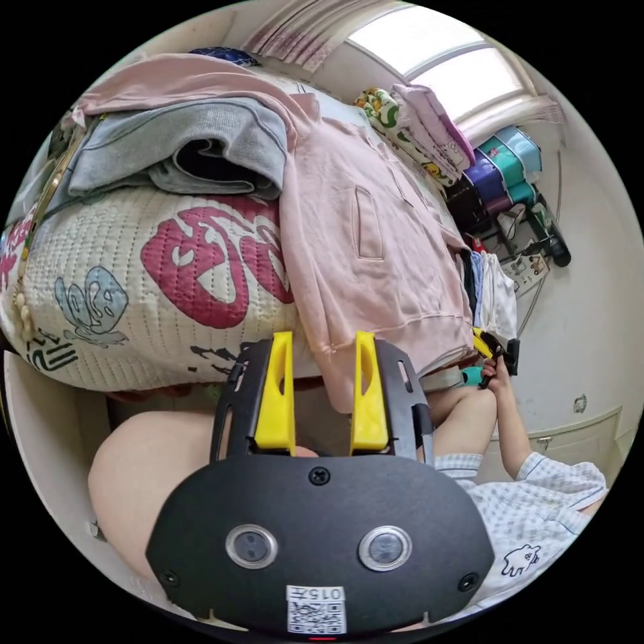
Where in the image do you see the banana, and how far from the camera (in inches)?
I can't see the banana here.
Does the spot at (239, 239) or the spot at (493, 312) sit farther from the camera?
The spot at (493, 312).
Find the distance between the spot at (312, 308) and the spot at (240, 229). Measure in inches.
Approx. 5.9 in.
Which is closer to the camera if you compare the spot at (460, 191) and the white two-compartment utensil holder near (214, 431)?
I don't see the white two-compartment utensil holder anywhere in the frame.
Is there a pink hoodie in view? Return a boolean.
True
